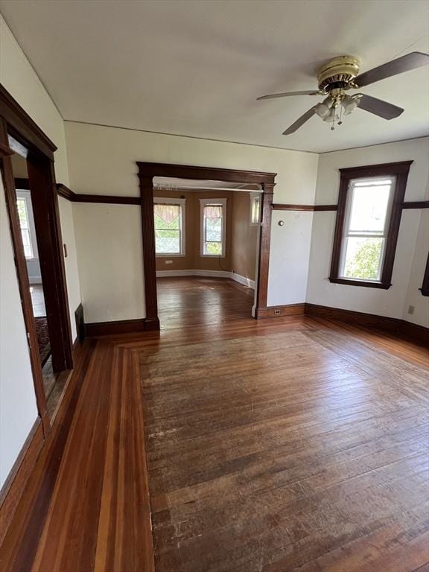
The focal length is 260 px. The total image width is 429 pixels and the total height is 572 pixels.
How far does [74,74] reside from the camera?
2.11 meters

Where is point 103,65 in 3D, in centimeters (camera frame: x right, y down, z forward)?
(-86, -170, 200)

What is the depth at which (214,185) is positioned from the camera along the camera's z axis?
6910 mm

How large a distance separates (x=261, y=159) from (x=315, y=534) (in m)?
4.21

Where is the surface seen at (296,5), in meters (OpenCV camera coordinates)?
(0.45, -1.55, 1.43)

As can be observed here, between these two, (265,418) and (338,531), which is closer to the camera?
(338,531)

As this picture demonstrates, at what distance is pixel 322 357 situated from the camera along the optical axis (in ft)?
10.6

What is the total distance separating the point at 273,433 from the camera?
6.54 feet

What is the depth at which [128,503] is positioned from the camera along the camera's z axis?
1451 mm

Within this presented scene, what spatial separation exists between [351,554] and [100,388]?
2.19 metres

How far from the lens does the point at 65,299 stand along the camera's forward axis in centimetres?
261

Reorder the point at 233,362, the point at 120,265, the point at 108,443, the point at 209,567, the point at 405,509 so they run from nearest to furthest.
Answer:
1. the point at 209,567
2. the point at 405,509
3. the point at 108,443
4. the point at 233,362
5. the point at 120,265

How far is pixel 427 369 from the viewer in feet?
9.64

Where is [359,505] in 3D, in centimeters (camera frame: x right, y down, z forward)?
(82, 124, 147)

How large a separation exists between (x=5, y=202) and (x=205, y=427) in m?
2.02

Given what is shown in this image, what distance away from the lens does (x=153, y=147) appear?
11.4 ft

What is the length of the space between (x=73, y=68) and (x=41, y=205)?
1.14 m

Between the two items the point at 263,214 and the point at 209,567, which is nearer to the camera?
the point at 209,567

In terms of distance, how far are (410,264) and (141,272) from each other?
3.90 meters

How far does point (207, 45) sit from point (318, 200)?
3.24m

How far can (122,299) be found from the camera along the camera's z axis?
3.71m

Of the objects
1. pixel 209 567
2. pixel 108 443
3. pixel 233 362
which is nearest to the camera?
pixel 209 567

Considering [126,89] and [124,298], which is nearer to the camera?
[126,89]
